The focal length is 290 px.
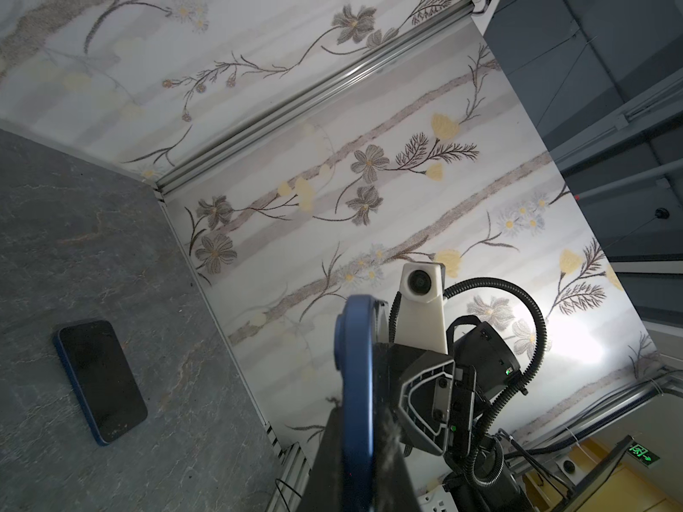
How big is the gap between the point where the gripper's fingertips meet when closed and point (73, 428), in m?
0.421

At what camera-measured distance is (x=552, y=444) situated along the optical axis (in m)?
0.666

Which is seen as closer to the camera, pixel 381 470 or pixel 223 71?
pixel 381 470

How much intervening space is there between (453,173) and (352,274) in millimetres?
367

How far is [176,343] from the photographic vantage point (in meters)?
0.552

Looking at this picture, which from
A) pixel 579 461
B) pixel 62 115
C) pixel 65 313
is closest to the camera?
pixel 65 313

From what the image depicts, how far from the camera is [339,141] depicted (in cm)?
77.8

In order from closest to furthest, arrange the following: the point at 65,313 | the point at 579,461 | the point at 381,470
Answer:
1. the point at 381,470
2. the point at 65,313
3. the point at 579,461

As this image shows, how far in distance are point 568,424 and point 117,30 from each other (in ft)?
3.863

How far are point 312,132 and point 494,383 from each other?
70.8 centimetres

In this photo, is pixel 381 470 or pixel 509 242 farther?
pixel 509 242

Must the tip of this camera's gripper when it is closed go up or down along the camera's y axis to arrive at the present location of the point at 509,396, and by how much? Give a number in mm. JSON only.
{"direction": "down", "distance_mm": 85}

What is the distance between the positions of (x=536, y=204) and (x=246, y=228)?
777 mm

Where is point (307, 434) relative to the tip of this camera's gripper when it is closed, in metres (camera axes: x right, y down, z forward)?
(-0.092, 0.389, 0.671)

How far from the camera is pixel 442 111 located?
2.463 feet

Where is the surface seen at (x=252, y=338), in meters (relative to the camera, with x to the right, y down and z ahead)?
(-0.234, 0.207, 0.786)

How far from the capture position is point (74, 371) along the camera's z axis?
369 millimetres

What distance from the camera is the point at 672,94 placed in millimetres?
1619

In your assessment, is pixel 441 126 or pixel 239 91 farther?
pixel 441 126

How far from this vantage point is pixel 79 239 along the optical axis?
1.554 ft

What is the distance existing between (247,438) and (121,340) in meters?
0.309

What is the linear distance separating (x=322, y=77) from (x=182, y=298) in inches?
24.02

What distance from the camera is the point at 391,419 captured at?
0.271ft

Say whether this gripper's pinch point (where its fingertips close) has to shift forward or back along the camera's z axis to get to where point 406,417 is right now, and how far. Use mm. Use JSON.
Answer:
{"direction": "forward", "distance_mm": 81}

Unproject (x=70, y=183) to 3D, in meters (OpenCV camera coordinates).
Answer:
(-0.451, -0.114, 0.509)

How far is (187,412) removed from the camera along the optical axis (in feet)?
1.639

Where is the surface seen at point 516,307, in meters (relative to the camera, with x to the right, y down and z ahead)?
(0.459, 0.126, 0.717)
